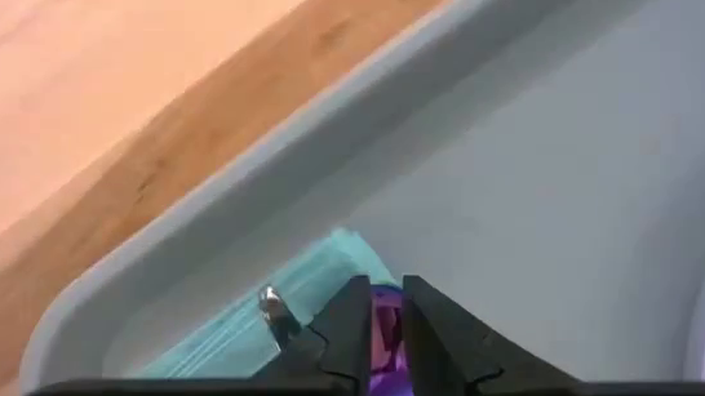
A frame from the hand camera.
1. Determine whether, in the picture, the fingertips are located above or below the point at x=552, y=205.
In the picture, the fingertips are below the point at x=552, y=205.
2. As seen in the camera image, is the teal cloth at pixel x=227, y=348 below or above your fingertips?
The teal cloth at pixel x=227, y=348 appears below the fingertips in the camera image.
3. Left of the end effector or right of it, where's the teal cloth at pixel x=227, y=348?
Confirmed: left.
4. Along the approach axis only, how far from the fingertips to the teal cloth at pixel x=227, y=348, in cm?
The teal cloth at pixel x=227, y=348 is 4.5 cm ahead.
